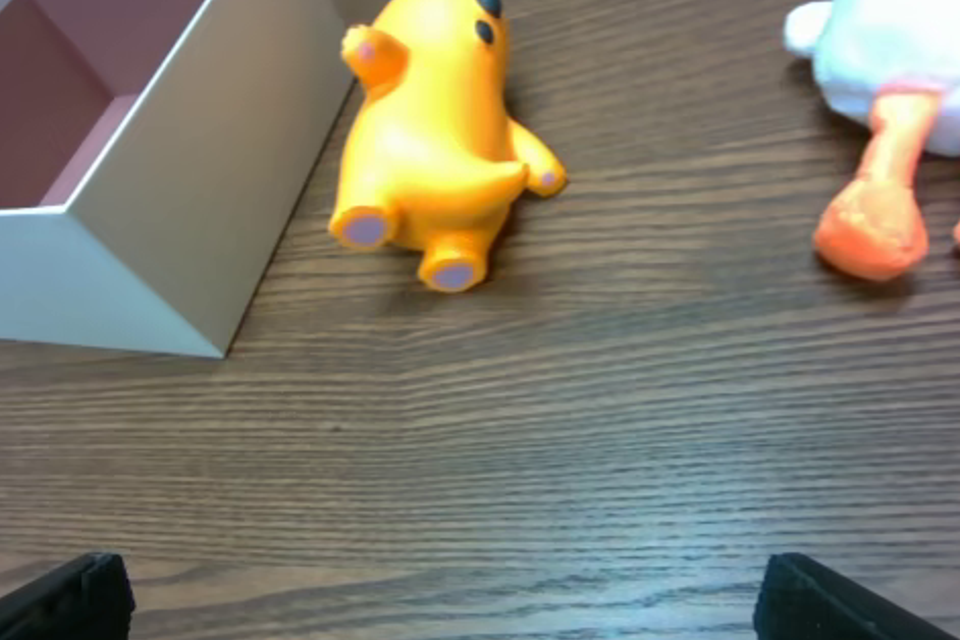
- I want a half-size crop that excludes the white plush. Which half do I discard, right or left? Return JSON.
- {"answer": "right"}
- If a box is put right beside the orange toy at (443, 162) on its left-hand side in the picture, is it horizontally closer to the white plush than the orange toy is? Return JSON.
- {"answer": "no"}
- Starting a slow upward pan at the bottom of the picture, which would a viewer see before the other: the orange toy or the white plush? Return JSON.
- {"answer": "the orange toy"}
